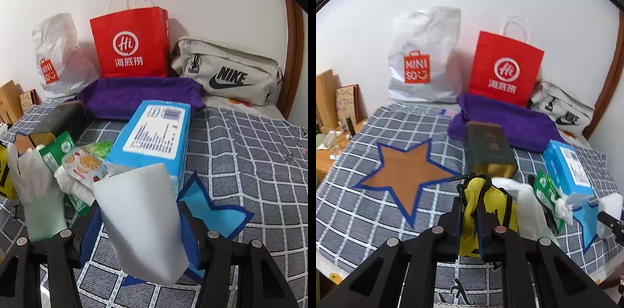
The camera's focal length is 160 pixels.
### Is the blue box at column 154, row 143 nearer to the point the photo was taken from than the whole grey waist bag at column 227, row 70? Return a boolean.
true

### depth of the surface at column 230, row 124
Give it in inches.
12.1 inches

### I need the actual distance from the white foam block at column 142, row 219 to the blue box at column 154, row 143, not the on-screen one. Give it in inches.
4.6 inches

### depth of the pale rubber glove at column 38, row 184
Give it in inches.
6.6 inches

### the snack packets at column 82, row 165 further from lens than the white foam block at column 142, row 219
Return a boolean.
true

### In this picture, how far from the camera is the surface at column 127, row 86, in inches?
18.2 inches

